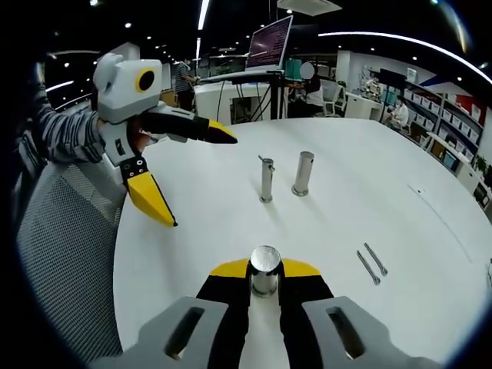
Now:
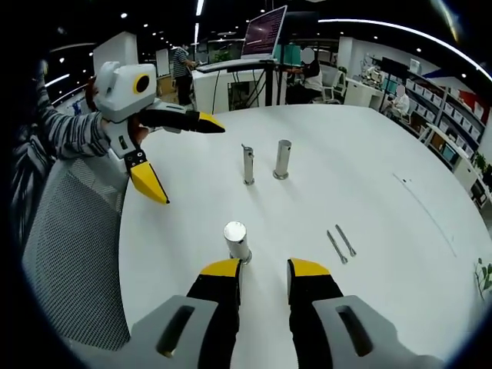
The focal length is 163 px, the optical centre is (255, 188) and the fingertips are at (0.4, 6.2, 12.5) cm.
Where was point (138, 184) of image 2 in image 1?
[137, 200]
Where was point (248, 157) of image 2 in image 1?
[268, 171]
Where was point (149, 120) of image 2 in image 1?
[152, 126]
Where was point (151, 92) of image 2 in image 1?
[156, 93]
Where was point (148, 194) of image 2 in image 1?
[150, 213]
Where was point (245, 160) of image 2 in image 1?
[263, 174]
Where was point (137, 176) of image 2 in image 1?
[136, 189]
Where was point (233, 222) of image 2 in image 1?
[261, 248]
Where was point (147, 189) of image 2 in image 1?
[148, 206]
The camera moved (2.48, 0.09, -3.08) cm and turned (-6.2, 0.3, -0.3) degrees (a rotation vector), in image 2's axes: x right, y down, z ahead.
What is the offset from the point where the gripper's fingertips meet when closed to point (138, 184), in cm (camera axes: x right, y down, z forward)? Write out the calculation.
Same point in image 1: (137, 200)
Lens distortion: too large to triangulate
Depth ≈ 15.0 cm
Right of the camera ≈ -13.2 cm
Down from the camera ≈ -0.4 cm
Offset = (right, down, depth) − fingertips = (-13.2, -0.4, 15.0) − (0.4, 6.2, 12.5) = (-13.6, -6.6, 2.5) cm
Would closing now pinch that exact spot? no
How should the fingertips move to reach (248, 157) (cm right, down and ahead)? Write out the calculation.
Same point in image 1: (268, 171)
Lens distortion: small
Without the rotation = (268, 171) rotated by (6.2, -0.3, 0.3) degrees = (267, 153)
Shift in x = 267 − 248 = 19 px
Pixels from centre = 267 − 255 = 12 px
Depth = (focal length × move right − pixels from centre × move ahead) ÷ shift = (163 × 2.48 − 12 × (-3.08)) ÷ 19 = (404.24 − (-36.96)) ÷ 19 = 441.2 ÷ 19 = 23.2 cm
Right of the camera = (x − centre x) × depth ÷ focal length = (248 − 255) × 23.2 ÷ 163 = -1.0 cm
Down from the camera = (y − centre y) × depth ÷ focal length = (157 − 188) × 23.2 ÷ 163 = -4.4 cm
Offset = (right, down, depth) − fingertips = (-1.0, -4.4, 23.2) − (0.4, 6.2, 12.5) = (-1.4, -10.6, 10.7) cm
Would closing now pinch that exact spot? no
